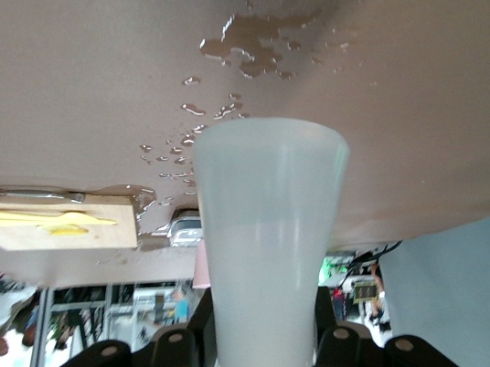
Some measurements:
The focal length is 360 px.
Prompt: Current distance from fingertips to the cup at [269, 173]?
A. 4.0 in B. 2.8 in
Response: B

